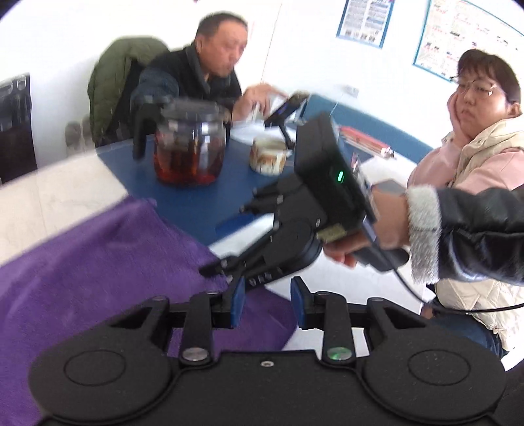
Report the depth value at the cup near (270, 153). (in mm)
476
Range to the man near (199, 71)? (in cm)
71.0
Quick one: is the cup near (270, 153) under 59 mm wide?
Nope.
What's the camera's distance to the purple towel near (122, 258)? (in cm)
24.3
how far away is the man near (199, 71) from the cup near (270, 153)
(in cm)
51.4
